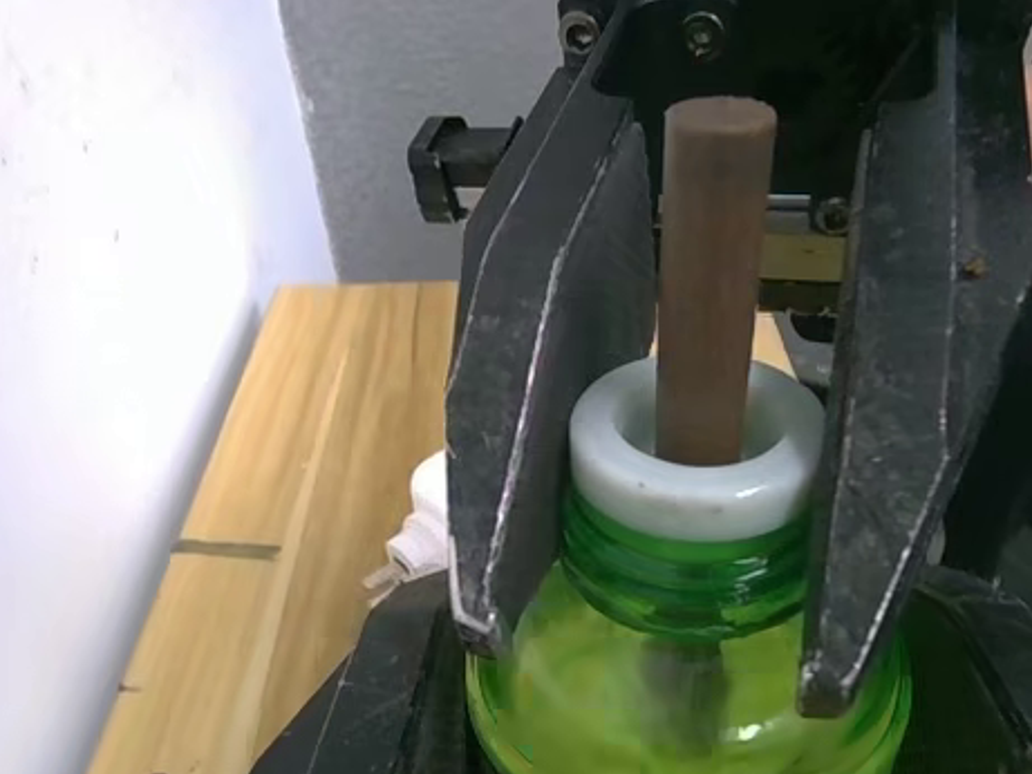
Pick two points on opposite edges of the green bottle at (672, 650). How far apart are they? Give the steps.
Actual size ≈ 3.2 cm
Opposite edges: (537, 594), (899, 744)
Size in pixels = √((899 - 537)² + (744 - 594)²) = 392 px
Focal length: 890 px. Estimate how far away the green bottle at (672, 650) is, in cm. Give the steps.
Distance = focal length · actual size / size in pixels = 890 · 3.2 / 392 = 7.3 cm
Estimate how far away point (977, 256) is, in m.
0.070
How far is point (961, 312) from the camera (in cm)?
6.8
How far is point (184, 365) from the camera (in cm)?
42.7
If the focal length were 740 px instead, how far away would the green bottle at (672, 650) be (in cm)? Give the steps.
Distance = focal length · actual size / size in pixels = 740 · 3.2 / 392 = 6.0 cm
